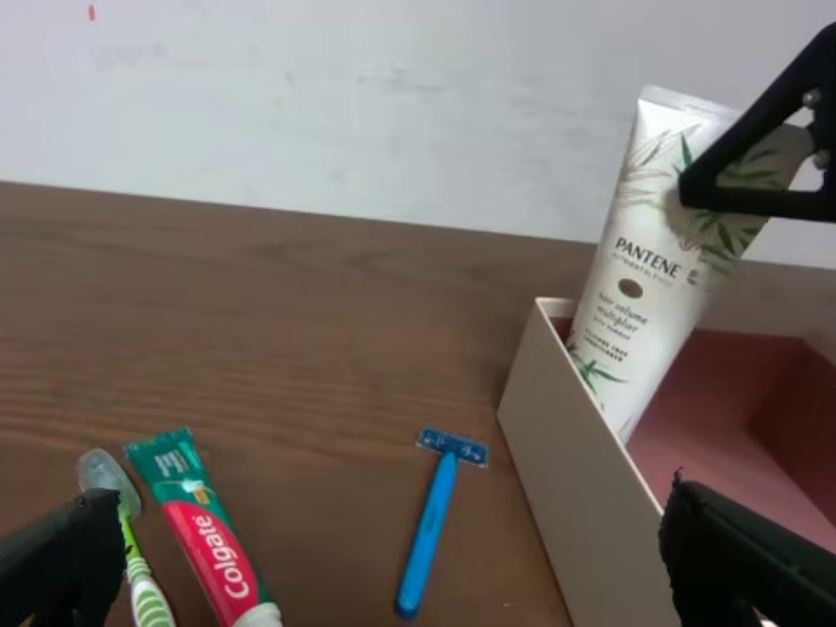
The lateral shift required before the jaws line up with the toothpaste @ <166, 462> is 0.109 meters left.
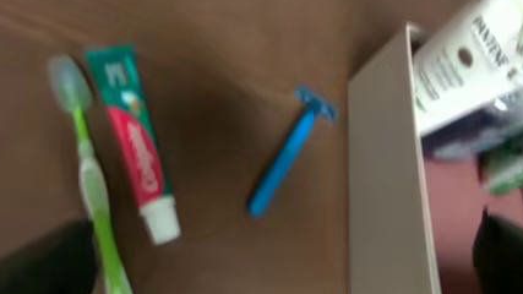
The lateral shift required before the jaws line up with the toothpaste @ <112, 60> is 0.118 meters left.
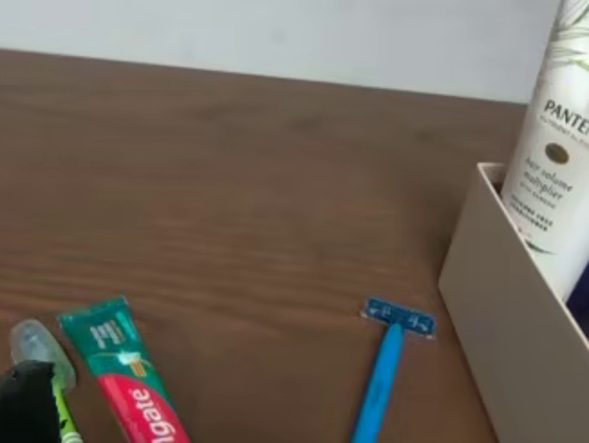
The lateral shift required before the jaws line up with the blue razor is 0.042 meters right.
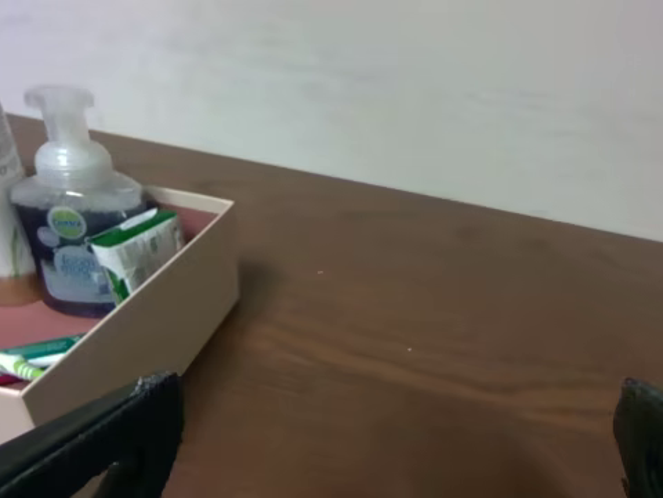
The lateral shift required before the jaws line up with the bottle @ <80, 198> is 0.201 meters left.
